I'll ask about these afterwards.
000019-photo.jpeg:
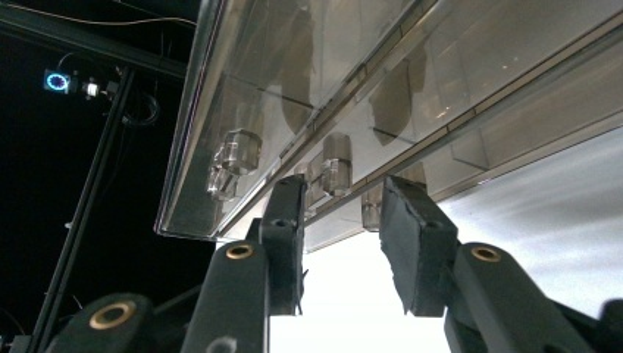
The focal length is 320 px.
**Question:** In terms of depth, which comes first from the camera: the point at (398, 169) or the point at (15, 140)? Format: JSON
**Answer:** {"estimate": "point at (398, 169)"}

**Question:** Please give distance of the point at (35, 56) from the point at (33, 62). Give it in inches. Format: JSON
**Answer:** {"estimate_in": 1.0}

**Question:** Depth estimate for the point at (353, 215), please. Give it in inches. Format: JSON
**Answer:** {"estimate_in": 6.0}

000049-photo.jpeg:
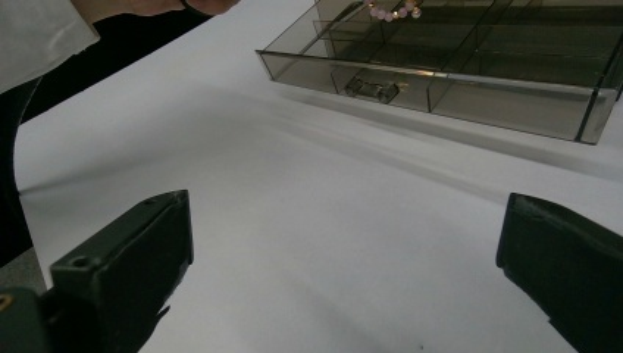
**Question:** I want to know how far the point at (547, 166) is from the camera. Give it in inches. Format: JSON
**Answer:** {"estimate_in": 6.8}

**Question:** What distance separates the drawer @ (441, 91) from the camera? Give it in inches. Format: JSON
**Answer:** {"estimate_in": 7.2}

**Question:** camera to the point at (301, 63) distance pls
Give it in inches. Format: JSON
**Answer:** {"estimate_in": 9.4}

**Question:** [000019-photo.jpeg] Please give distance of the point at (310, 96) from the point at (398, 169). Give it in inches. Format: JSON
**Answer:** {"estimate_in": 1.3}

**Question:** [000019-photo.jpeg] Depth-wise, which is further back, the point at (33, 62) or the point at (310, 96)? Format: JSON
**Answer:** {"estimate": "point at (33, 62)"}

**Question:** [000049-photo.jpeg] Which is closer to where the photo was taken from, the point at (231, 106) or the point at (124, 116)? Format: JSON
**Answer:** {"estimate": "point at (231, 106)"}

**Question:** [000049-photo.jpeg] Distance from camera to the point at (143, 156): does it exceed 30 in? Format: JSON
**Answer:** {"estimate": false}

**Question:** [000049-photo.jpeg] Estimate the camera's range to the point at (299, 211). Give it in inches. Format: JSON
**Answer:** {"estimate_in": 8.1}

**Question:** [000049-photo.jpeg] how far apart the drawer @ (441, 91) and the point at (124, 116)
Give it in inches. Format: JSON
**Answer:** {"estimate_in": 15.1}

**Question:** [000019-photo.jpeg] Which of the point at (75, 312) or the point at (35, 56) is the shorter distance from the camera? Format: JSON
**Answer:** {"estimate": "point at (75, 312)"}

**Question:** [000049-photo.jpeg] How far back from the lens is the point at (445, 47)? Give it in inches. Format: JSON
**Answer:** {"estimate_in": 9.6}

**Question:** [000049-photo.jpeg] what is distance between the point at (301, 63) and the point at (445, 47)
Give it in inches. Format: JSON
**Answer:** {"estimate_in": 4.4}

